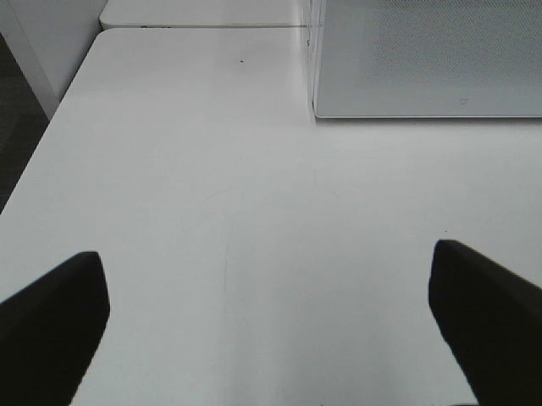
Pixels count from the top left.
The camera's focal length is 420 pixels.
In this image, the depth of the spot at (312, 111) is roughly 54 cm.
Measured from the camera, the spot at (171, 365) is 34 cm away.
In terms of distance to the camera, between the spot at (168, 154) and the spot at (268, 276) the larger belongs to the spot at (168, 154).
Taking depth into account, the spot at (290, 164) and the spot at (356, 390) are 25 cm apart.
In the depth comparison of the spot at (356, 390) and the spot at (290, 164), the closer one is the spot at (356, 390).
Along the camera's viewing axis, the spot at (141, 344) is 35 cm out.
The estimated distance from the spot at (312, 111) to the spot at (171, 365) is 34 cm.
The segment joining the spot at (141, 344) and the spot at (268, 276) has a length of 12 cm.
